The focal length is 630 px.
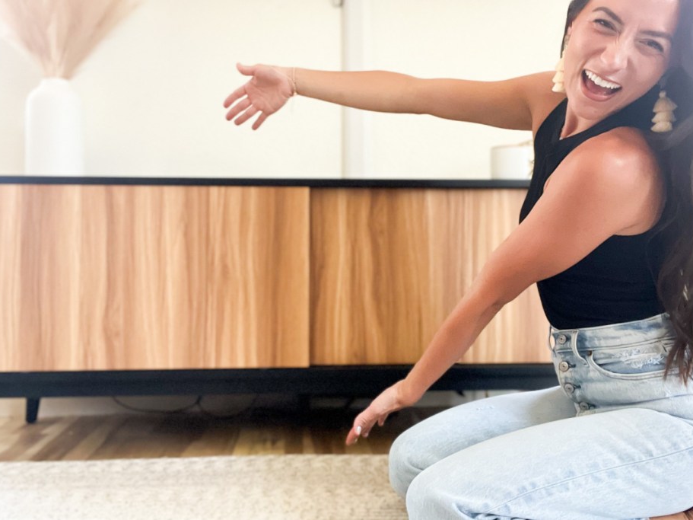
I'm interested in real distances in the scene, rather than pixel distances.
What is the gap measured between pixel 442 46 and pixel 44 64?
1.26m

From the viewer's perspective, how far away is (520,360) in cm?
170

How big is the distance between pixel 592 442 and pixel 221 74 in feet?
5.62

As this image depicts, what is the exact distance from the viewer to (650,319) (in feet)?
2.85

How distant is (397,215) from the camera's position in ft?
5.49

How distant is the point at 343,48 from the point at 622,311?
1537 millimetres

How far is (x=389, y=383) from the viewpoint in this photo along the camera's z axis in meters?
1.66

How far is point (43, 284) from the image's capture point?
5.20 feet

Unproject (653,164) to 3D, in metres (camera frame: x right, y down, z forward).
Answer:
(0.41, -0.13, 0.83)

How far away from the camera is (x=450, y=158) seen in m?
2.16

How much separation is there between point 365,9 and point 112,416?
1.59 m

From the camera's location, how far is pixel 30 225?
1.59 metres

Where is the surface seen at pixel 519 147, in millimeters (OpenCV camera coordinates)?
(513, -334, 1859)

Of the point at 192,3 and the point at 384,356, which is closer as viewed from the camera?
the point at 384,356

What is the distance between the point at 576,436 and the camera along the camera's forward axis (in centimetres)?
83

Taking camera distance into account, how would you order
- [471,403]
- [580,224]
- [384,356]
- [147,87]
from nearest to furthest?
[580,224], [471,403], [384,356], [147,87]

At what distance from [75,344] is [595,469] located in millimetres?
1280

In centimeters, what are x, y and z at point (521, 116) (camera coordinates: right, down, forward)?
(33, -27, 119)

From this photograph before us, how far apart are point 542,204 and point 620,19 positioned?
0.26 m

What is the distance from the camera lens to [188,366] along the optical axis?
64.0 inches

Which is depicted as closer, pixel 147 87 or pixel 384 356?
pixel 384 356

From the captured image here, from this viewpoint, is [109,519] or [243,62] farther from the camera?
[243,62]

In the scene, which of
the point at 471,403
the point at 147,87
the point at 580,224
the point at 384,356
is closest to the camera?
the point at 580,224
